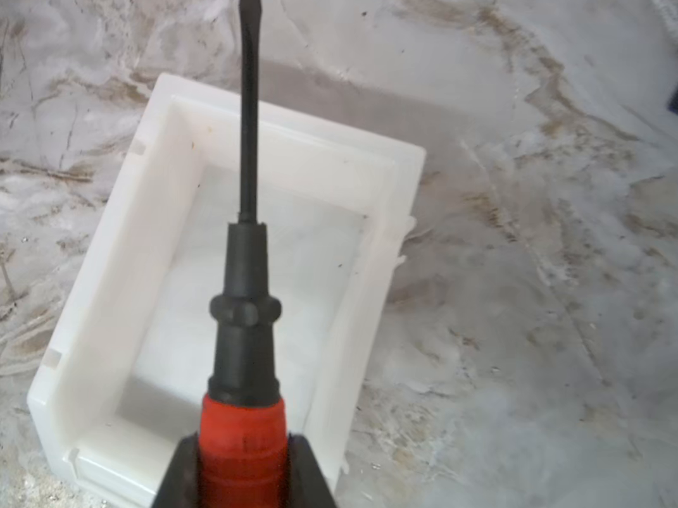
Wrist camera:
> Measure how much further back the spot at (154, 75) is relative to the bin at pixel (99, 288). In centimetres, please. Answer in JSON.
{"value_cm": 9.5}
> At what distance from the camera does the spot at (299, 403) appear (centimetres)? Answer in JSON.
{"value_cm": 23.3}
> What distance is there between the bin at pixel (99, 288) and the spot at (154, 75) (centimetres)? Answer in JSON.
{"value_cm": 15.8}
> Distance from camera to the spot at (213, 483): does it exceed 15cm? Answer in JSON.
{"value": false}
